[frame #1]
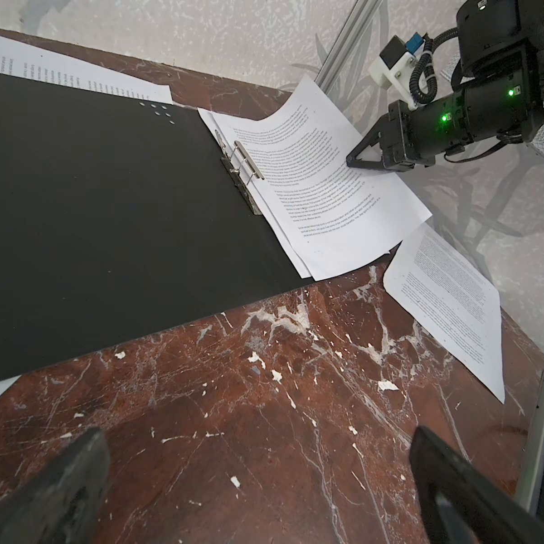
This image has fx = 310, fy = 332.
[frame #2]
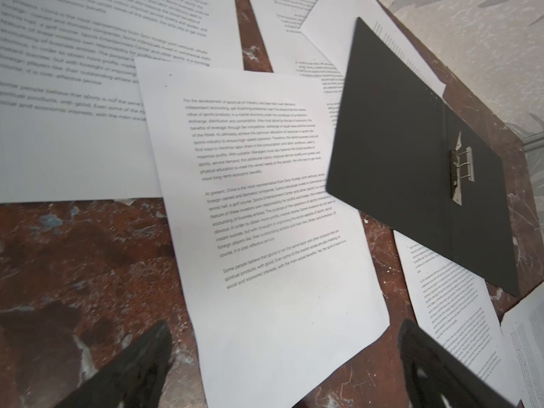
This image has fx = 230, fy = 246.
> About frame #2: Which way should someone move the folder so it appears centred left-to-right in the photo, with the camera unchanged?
left
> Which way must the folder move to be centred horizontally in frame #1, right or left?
right
